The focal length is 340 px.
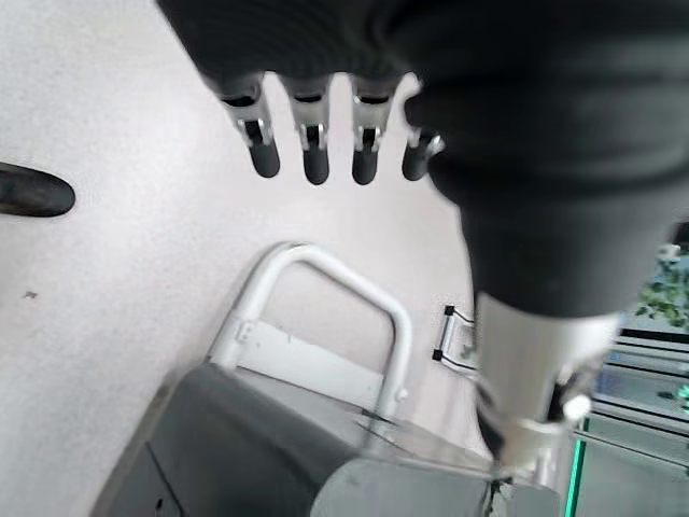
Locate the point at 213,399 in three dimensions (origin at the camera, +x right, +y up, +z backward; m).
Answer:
(-0.165, -0.145, -0.403)

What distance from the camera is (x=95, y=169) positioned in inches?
19.13

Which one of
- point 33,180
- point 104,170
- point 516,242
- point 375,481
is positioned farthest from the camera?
point 104,170

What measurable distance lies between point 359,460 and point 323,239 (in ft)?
1.77

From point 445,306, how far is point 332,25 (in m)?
1.04

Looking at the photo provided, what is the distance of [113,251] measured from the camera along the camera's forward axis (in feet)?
1.64

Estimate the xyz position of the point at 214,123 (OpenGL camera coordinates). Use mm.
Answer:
(-240, 270, -592)

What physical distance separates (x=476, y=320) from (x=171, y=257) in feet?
1.87

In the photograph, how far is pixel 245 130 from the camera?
14.2 cm

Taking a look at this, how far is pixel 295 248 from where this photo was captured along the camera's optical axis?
0.66m

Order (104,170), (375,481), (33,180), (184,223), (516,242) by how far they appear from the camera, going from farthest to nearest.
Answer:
(184,223), (104,170), (33,180), (375,481), (516,242)

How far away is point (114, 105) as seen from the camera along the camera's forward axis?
19.53 inches

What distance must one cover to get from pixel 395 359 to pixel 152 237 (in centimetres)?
58.9

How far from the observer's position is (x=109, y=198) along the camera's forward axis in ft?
1.63

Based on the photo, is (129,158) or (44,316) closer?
(44,316)

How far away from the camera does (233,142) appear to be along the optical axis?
24.10 inches

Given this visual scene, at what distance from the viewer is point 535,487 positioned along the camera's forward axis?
0.49 m

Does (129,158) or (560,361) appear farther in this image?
(129,158)

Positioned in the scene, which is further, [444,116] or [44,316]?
[44,316]

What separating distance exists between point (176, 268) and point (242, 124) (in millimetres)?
481

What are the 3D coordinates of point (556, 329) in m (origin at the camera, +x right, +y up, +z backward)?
(0.038, -0.009, -0.062)

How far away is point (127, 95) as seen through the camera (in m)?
0.51

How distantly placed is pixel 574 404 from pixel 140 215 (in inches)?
23.50
